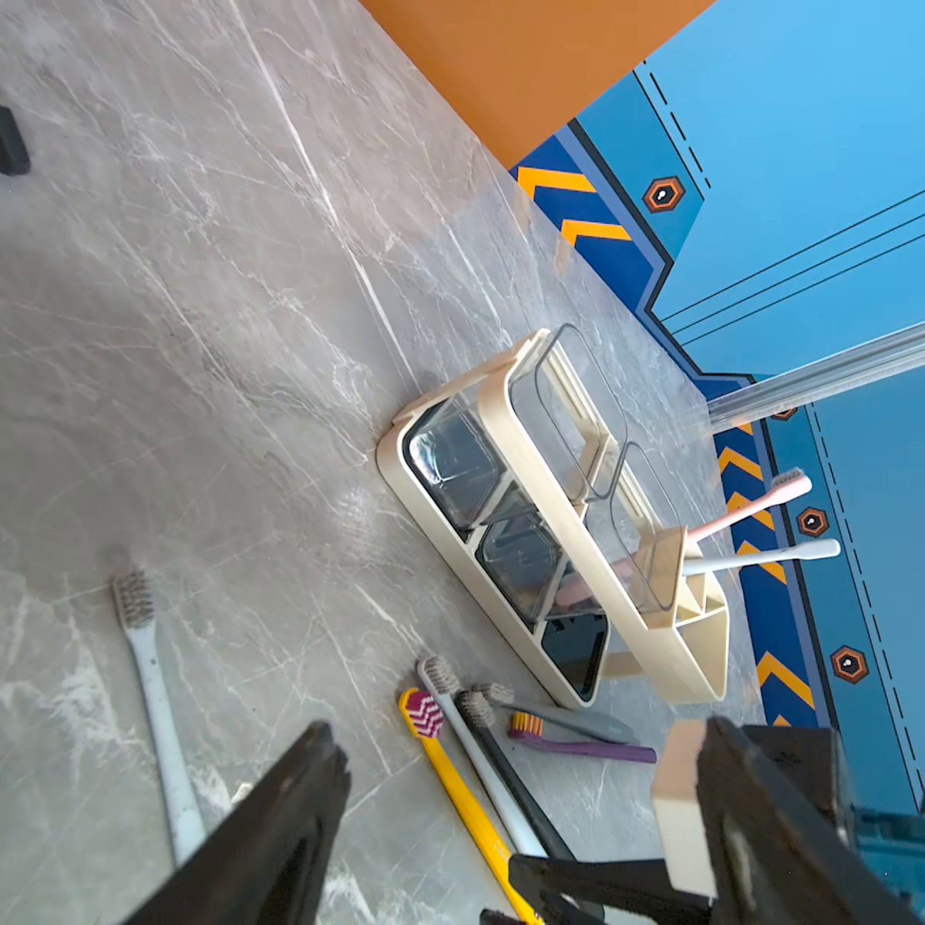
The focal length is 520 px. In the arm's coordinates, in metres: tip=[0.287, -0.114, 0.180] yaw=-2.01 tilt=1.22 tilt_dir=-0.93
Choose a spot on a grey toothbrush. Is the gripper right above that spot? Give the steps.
Grey toothbrush: pixel (131, 586)
Where the gripper would land: (156, 755)
Offset right in the picture ≈ -0.025 m
Offset up in the picture ≈ 0.051 m
Picture right, in the arm's axes = (cos(yaw), sin(yaw)) = (cos(-2.01), sin(-2.01)) = (-0.425, -0.905)
Picture up, in the arm's axes = (-sin(yaw), cos(yaw)) = (0.905, -0.425)
Move = offset right × picture right + offset up × picture up = -0.025 × (-0.425, -0.905) + 0.051 × (0.905, -0.425) = (0.057, 0.001) m
Goal = tip + move = (0.287, -0.114) + (0.057, 0.001) = (0.344, -0.113) m
Distance to move = √(0.057² + 0.001²) = 0.057 m
Lined up (within 0.02 m)? 0.057 ≥ 0.02, so no
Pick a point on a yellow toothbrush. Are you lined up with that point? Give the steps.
Yellow toothbrush: pixel (418, 704)
Where the gripper would land: (156, 755)
Offset right in the picture ≈ 0.105 m
Offset up in the picture ≈ 0.021 m
Picture right, in the arm's axes = (cos(yaw), sin(yaw)) = (cos(-2.01), sin(-2.01)) = (-0.425, -0.905)
Picture up, in the arm's axes = (-sin(yaw), cos(yaw)) = (0.905, -0.425)
Move = offset right × picture right + offset up × picture up = 0.105 × (-0.425, -0.905) + 0.021 × (0.905, -0.425) = (-0.026, -0.104) m
Goal = tip + move = (0.287, -0.114) + (-0.026, -0.104) = (0.261, -0.218) m
Distance to move = √((-0.026)² + (-0.104)²) = 0.107 m
Lined up (within 0.02 m)? 0.107 ≥ 0.02, so no
